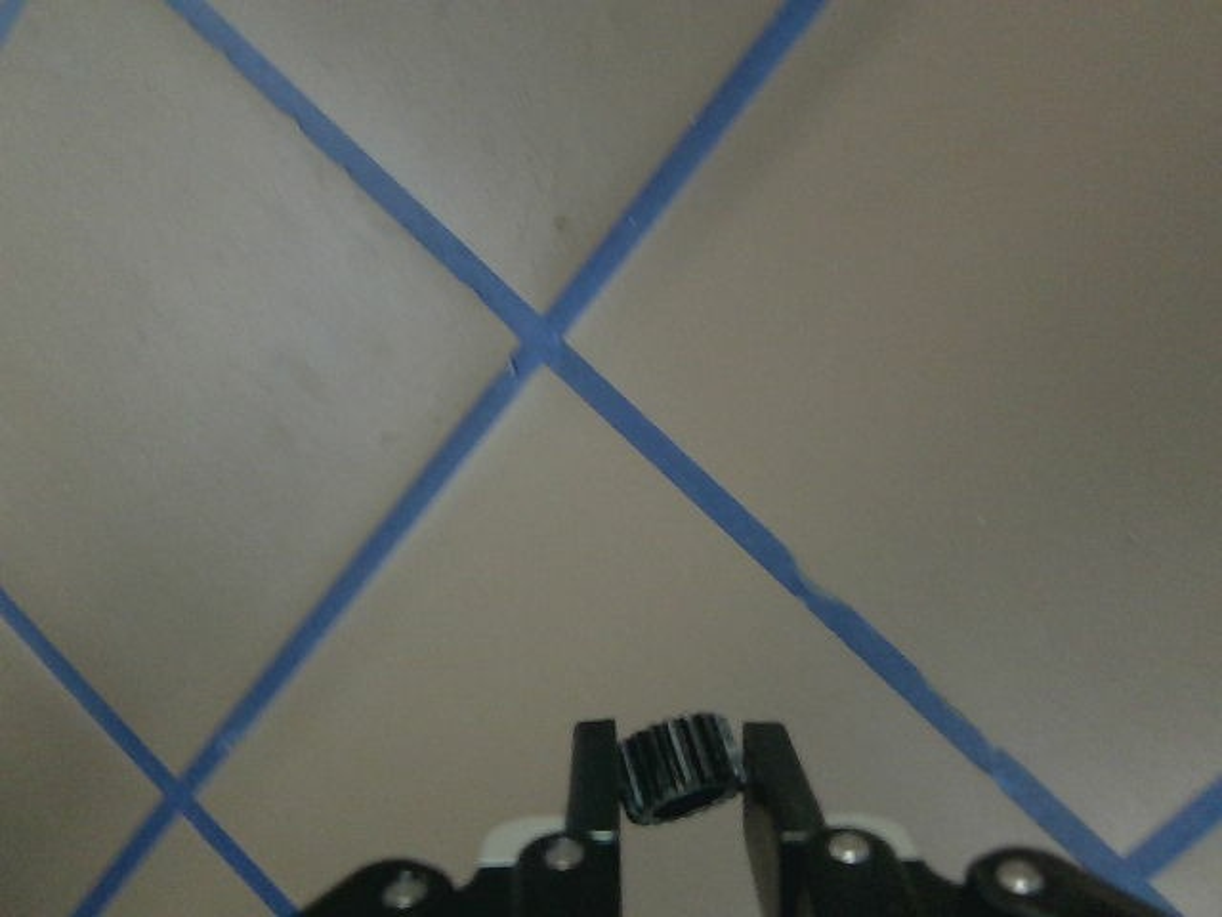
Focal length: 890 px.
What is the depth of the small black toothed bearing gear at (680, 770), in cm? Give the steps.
True span ≈ 1.5 cm
Edge pixels: (669, 719), (690, 814)
Span in pixels = √((690 − 669)² + (814 − 719)²) = 97 px
Distance = focal length × true span / span in pixels = 890 × 1.5 / 97 = 13.8 cm
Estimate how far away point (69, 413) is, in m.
0.350
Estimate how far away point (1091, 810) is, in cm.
26.4
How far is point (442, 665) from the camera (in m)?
0.318
